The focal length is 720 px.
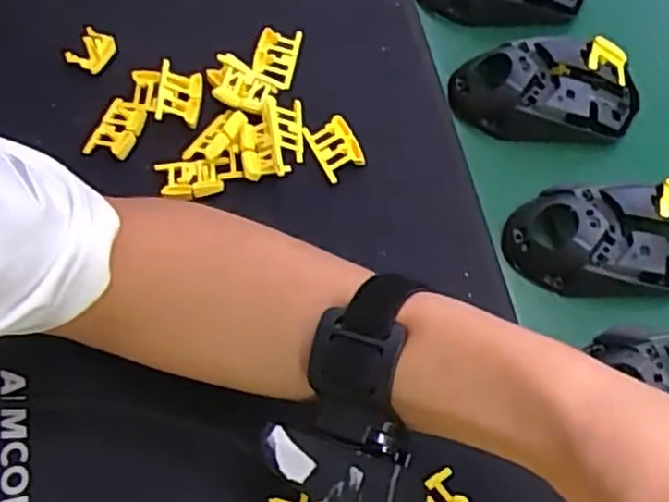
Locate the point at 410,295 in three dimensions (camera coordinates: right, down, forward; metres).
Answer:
(0.030, 0.017, 0.282)

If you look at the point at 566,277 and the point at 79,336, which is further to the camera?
the point at 566,277

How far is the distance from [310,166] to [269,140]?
0.030 meters

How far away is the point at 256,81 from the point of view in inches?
18.11

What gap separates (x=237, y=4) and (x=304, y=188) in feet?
0.475

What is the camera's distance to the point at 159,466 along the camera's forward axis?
1.224 feet

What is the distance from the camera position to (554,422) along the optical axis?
0.230 metres

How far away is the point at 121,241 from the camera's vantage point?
0.320 meters

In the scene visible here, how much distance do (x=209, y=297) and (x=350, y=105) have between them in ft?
0.666

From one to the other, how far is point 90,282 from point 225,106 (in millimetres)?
181

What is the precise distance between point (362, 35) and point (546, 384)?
1.008 feet

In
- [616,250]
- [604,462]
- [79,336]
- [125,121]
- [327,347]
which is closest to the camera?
[604,462]

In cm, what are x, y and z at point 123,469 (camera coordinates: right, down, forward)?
(-11.0, 11.3, 37.4)

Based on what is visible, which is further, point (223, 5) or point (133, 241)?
point (223, 5)

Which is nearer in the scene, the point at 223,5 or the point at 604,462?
the point at 604,462

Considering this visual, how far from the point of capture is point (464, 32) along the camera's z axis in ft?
1.669

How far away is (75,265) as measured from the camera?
11.86 inches

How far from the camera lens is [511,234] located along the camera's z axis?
420 millimetres

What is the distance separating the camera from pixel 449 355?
0.259 m

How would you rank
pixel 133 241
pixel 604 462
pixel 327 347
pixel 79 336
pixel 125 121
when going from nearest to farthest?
1. pixel 604 462
2. pixel 327 347
3. pixel 133 241
4. pixel 79 336
5. pixel 125 121

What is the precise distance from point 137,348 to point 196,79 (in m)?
0.194

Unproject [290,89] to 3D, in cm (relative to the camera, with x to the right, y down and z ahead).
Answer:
(-2.8, -10.4, 46.7)

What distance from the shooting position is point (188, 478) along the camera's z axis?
36.7cm
